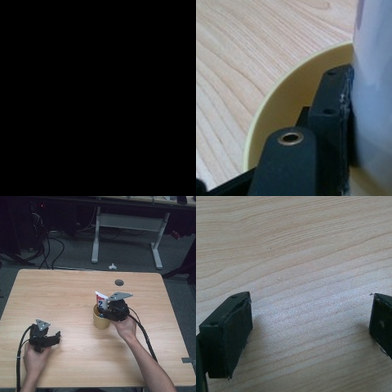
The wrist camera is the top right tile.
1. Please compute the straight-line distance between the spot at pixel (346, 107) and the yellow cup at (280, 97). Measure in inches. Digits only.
0.9
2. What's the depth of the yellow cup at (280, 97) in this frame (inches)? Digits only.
3.6
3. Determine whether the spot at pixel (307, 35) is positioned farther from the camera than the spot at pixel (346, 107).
Yep.
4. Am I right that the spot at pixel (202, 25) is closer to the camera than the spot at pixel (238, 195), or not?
Nope.
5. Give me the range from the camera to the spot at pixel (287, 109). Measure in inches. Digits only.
3.8
